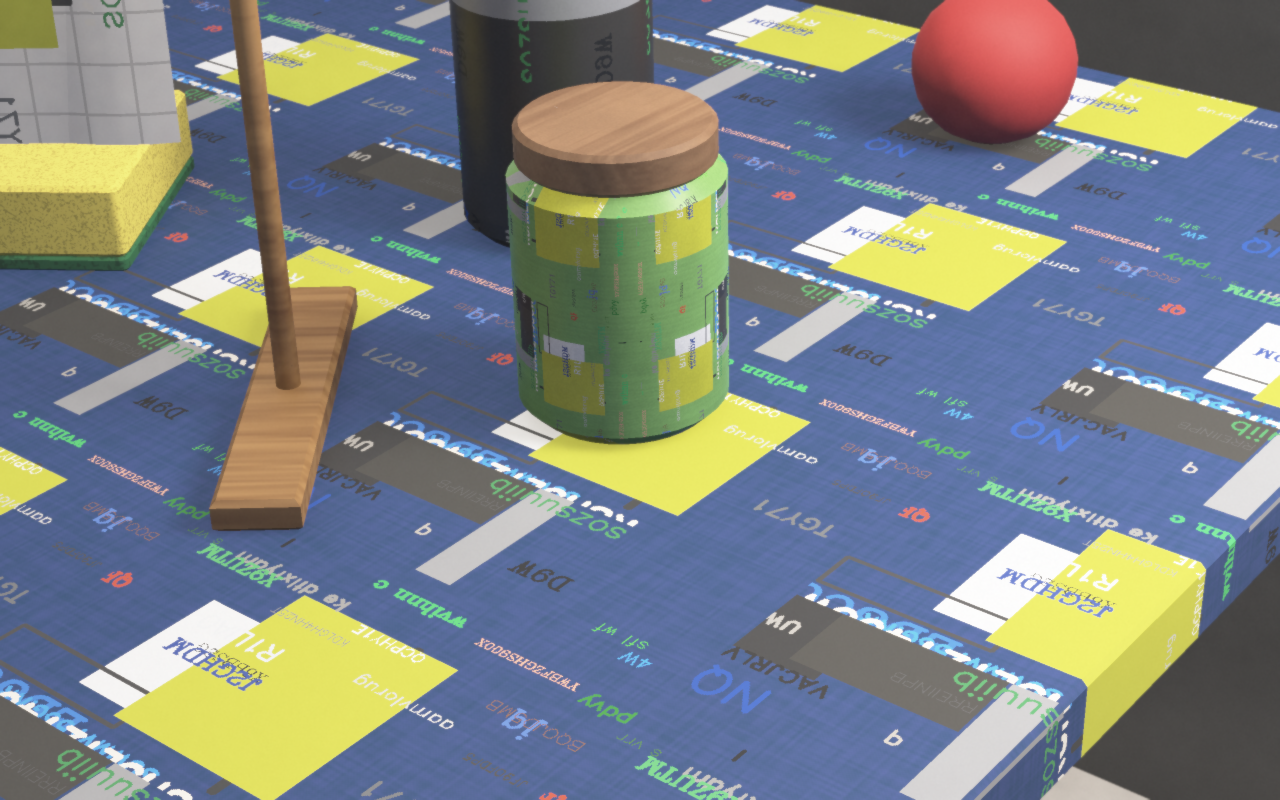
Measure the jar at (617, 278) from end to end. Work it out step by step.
Physical size ≈ 12.6 cm
Opposite edges: (616, 82), (619, 444)
Size in pixels = √((619 − 616)² + (444 − 82)²) = 362 px
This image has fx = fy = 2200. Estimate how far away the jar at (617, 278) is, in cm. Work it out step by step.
Depth = focal length × physical size / size in pixels = 2200 × 12.6 / 362 = 76.6 cm
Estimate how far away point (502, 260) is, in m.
0.902
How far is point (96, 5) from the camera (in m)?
0.704
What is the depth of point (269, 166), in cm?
74.5
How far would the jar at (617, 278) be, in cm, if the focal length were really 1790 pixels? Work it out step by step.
Depth = focal length × physical size / size in pixels = 1790 × 12.6 / 362 = 62.3 cm
